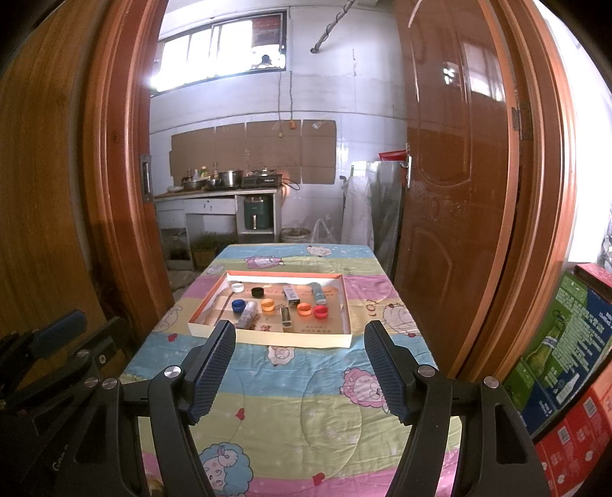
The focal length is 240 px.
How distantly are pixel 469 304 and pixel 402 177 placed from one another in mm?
861

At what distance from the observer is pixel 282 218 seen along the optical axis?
2.362m

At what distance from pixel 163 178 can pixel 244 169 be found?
1.006 metres

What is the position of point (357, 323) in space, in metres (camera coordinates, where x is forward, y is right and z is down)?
(0.448, 0.109, 0.122)

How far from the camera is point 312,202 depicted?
7.575ft

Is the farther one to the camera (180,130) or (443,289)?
(180,130)

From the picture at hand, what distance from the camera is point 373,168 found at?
84.06 inches

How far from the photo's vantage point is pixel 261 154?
215.5cm

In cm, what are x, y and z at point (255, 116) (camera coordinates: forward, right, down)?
(200.8, -46.1, -145.8)

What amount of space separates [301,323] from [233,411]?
222 millimetres

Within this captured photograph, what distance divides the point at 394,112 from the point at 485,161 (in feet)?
6.474

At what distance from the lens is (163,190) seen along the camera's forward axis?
2.299 m

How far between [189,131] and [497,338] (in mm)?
2875

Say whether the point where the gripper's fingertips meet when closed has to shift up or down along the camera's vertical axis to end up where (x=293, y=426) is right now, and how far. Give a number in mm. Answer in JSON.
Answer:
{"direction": "down", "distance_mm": 175}

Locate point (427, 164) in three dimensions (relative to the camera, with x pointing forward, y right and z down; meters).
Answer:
(0.860, 0.548, -0.421)

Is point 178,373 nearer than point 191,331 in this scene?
Yes

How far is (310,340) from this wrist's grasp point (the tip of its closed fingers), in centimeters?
26.9

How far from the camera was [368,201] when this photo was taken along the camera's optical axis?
1595mm

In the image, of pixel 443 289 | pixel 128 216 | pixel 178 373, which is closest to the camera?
pixel 178 373

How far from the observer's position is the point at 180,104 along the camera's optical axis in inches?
76.21

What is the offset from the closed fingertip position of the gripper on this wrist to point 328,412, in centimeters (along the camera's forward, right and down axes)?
(14.0, 3.4, 16.6)

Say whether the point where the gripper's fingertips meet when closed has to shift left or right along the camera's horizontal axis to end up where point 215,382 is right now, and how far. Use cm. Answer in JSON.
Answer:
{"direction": "left", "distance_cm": 3.7}

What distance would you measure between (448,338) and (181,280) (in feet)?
4.905

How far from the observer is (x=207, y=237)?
2.206 metres

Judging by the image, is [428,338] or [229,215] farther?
[229,215]

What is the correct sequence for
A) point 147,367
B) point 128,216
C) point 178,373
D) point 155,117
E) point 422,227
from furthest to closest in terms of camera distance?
point 155,117, point 422,227, point 128,216, point 147,367, point 178,373

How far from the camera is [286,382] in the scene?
0.321 metres
